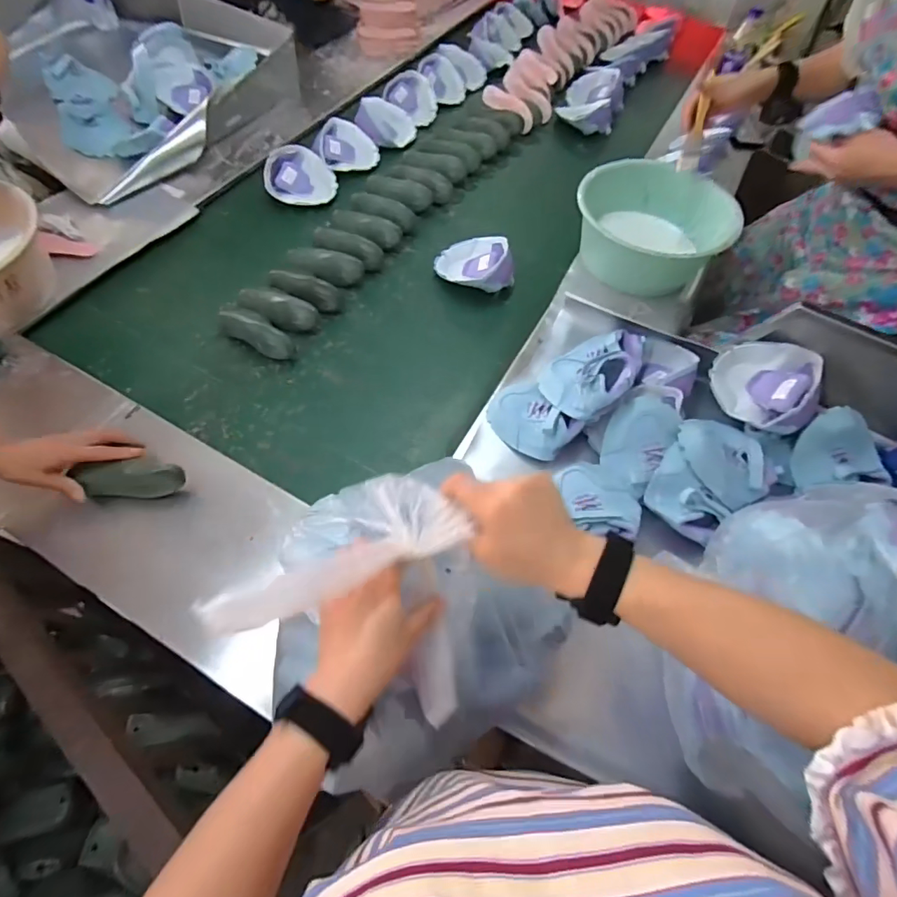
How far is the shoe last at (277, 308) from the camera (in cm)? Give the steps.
Opposite edges: (239, 292), (318, 326)
True span ≈ 16.2 cm
Span in the image = √((318 - 239)² + (326 - 292)²) = 86 px
Focal length ≈ 470 px
Distance from the camera = focal length × true span / span in the image = 470 × 16.2 / 86 = 88.5 cm
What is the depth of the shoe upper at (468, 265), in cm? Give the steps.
Opposite edges: (433, 265), (513, 265)
True span ≈ 16.5 cm
Span in the image = 513 - 433 = 80 px
Distance from the camera = focal length × true span / span in the image = 470 × 16.5 / 80 = 96.9 cm
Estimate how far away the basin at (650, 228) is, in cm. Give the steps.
Opposite edges: (580, 227), (743, 227)
True span ≈ 33.8 cm
Span in the image = 743 - 580 = 163 px
Distance from the camera = focal length × true span / span in the image = 470 × 33.8 / 163 = 97.5 cm
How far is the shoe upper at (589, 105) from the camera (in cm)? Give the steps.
Opposite edges: (556, 107), (622, 107)
True span ≈ 18.9 cm
Span in the image = 622 - 556 = 66 px
Distance from the camera = focal length × true span / span in the image = 470 × 18.9 / 66 = 134.6 cm
